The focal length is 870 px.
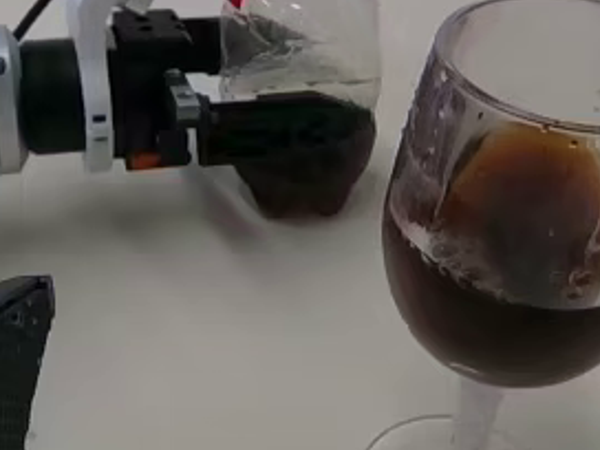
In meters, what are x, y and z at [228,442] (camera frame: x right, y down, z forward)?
(-0.027, 0.081, 0.321)

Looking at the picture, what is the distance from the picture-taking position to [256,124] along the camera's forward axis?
14.23 inches

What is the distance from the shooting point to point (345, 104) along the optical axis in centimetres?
37.3

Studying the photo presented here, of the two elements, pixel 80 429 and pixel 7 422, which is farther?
pixel 80 429

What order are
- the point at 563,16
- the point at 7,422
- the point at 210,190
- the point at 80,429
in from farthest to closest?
the point at 210,190
the point at 80,429
the point at 563,16
the point at 7,422

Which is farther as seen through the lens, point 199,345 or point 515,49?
point 199,345

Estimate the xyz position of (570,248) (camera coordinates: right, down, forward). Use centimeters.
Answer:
(5.5, 0.5, 18.0)

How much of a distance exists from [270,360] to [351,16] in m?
0.146

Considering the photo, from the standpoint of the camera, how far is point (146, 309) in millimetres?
368

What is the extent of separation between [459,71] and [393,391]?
172 mm

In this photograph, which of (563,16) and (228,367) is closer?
(563,16)

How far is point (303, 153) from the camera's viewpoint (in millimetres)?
373

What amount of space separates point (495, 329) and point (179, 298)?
0.201 meters

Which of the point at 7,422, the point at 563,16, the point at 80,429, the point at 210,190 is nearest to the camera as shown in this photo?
the point at 7,422

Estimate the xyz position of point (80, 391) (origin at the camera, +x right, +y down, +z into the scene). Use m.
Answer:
(-0.086, 0.066, 0.337)

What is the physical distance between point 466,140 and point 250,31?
0.651ft

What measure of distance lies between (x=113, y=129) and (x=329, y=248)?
4.38 inches

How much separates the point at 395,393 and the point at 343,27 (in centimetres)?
15.0

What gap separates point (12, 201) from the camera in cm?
41.6

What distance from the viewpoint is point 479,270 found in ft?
0.620

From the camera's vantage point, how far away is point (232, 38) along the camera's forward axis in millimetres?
367

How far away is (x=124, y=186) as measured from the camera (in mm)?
425

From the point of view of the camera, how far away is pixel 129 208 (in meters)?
0.413
